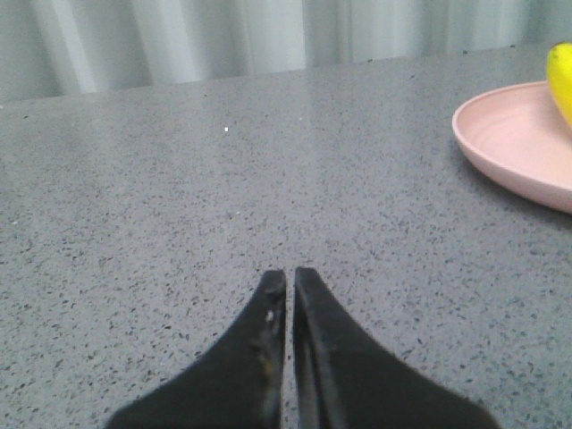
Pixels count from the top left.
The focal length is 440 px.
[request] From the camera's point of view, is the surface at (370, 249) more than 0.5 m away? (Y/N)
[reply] N
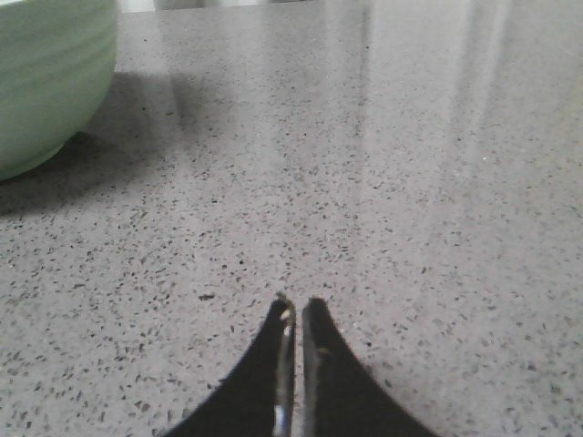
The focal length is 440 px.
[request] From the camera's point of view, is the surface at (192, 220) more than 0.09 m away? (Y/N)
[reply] Y
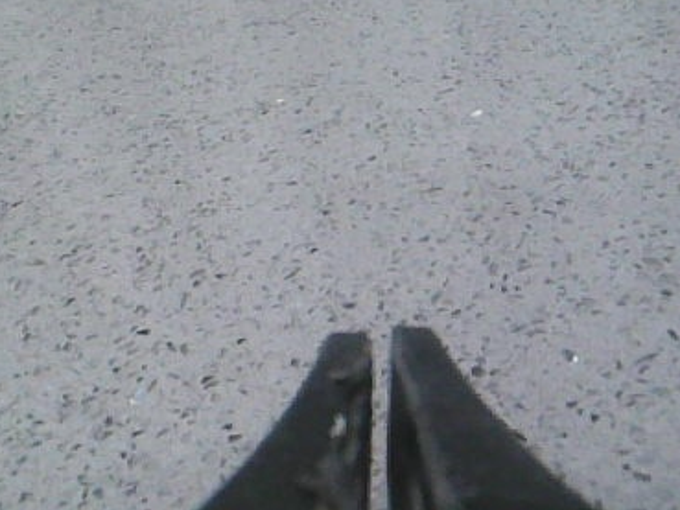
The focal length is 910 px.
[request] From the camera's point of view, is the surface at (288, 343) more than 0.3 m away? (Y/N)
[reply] N
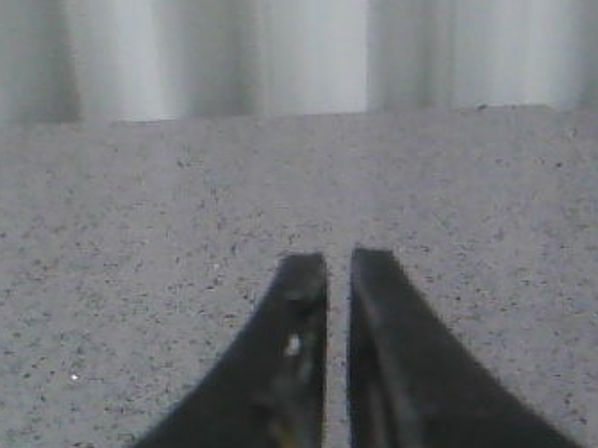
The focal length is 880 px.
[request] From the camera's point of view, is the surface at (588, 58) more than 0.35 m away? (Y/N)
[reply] Y
